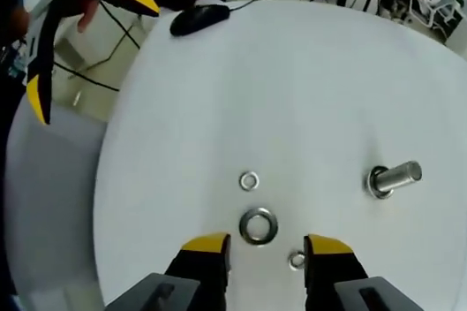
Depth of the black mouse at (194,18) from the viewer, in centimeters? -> 23.4 centimeters
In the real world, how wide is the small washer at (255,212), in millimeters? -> 35 millimeters
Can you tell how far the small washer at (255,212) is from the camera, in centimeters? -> 16.9 centimeters
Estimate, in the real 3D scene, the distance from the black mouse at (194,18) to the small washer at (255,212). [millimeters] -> 302 millimeters
